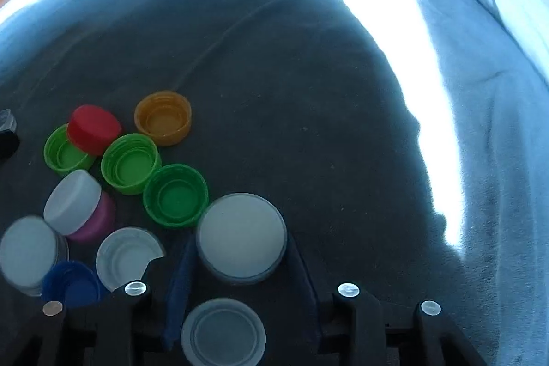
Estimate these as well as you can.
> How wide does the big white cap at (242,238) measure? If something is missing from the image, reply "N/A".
Close to 3.7 cm.
